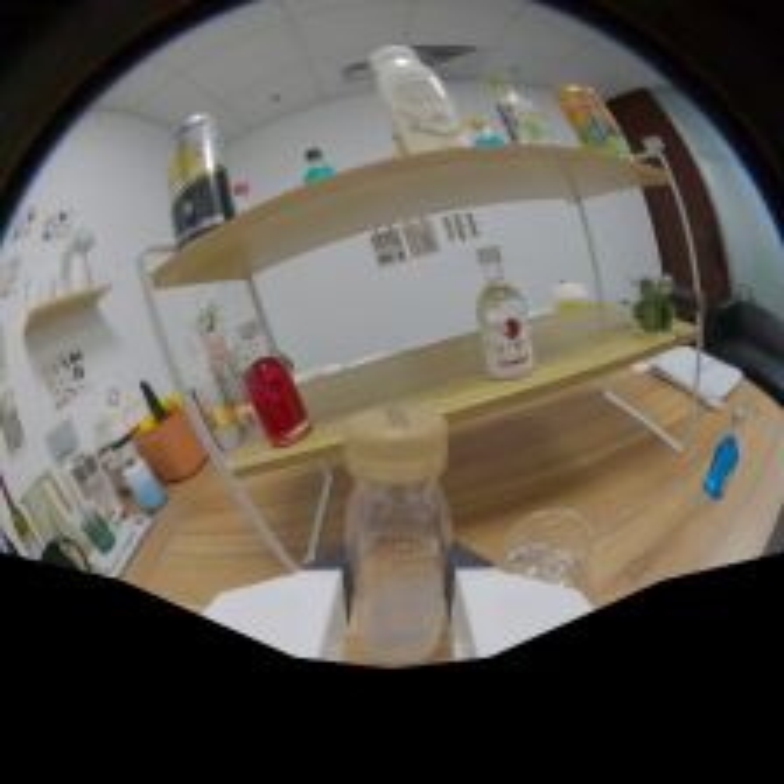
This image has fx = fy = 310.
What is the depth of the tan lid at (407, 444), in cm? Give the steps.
True span: about 3.0 cm
Endpoints: (348, 444), (446, 444)
Span in the image = 446 - 348 = 98 px
Depth = focal length * true span / span in the image = 310 * 3.0 / 98 = 9.5 cm
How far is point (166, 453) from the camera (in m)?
0.549
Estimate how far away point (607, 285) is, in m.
1.901
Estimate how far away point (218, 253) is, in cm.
18.4
